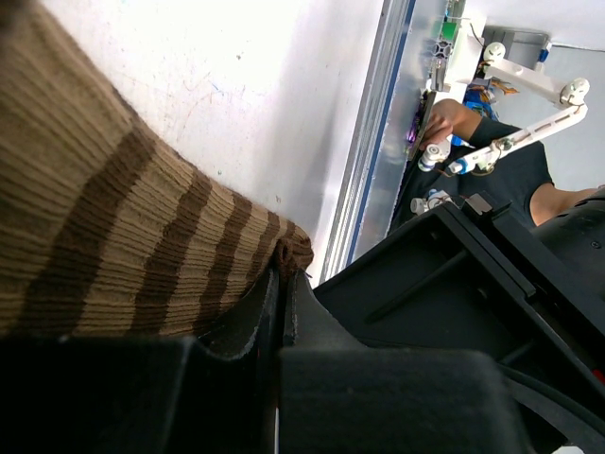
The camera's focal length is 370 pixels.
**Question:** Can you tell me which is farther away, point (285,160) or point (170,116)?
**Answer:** point (285,160)

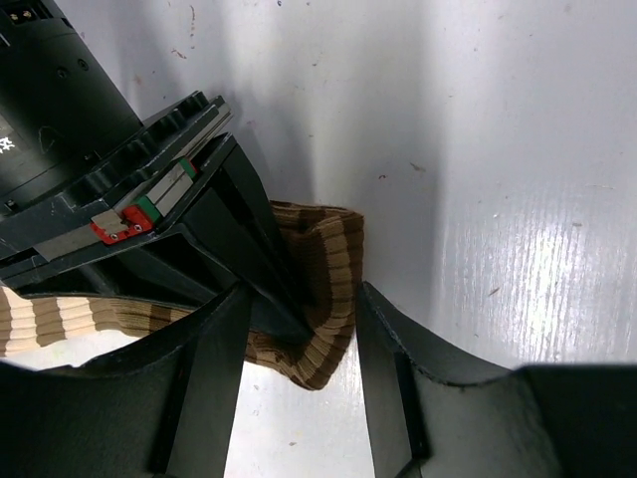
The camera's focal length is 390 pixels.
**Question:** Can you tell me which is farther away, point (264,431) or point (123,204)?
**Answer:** point (264,431)

